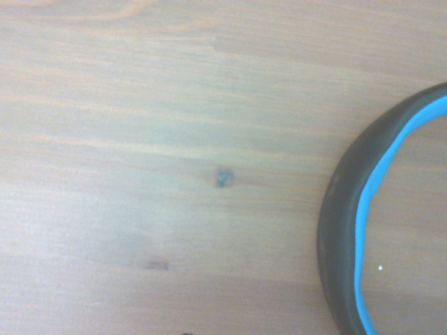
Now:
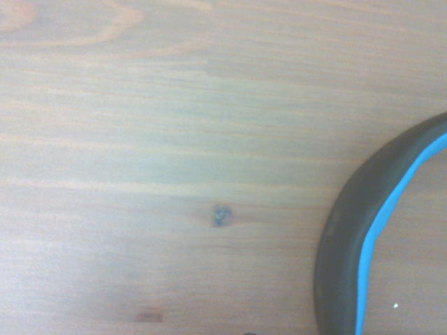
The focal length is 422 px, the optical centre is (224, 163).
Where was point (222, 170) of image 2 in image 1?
[226, 137]
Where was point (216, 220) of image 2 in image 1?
[219, 181]
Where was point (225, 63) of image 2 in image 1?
[232, 41]
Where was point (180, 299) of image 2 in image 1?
[185, 249]
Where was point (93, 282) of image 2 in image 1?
[108, 230]
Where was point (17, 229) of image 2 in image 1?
[43, 180]
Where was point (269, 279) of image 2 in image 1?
[265, 236]
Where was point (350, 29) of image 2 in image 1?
[347, 15]
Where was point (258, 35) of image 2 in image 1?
[263, 17]
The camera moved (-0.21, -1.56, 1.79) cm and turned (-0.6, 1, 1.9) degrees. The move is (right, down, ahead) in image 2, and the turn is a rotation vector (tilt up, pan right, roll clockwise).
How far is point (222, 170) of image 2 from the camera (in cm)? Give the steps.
In image 1: (226, 137)
Lens distortion: small
Corrected for the turn = (226, 137) rotated by (0.6, -1, -1.9) degrees = (218, 133)
Shift in y = 133 - 170 = -37 px
Pixels from centre = 133 - 163 = -30 px
Depth = (focal length * move down - pixels from centre * move ahead) / shift = (422 * (-1.56) - (-30) * 1.79) / (-37) = (-658.32 - (-53.7)) / (-37) = -604.62 / (-37) = 16.3 cm
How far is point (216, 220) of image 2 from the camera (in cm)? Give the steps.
In image 1: (219, 181)
Lens distortion: small
Corrected for the turn = (219, 181) rotated by (0.6, -1, -1.9) degrees = (212, 177)
Shift in y = 177 - 220 = -43 px
Pixels from centre = 177 - 163 = 14 px
Depth = (focal length * move down - pixels from centre * move ahead) / shift = (422 * (-1.56) - 14 * 1.79) / (-43) = (-658.32 - 25.06) / (-43) = -683.38 / (-43) = 15.9 cm
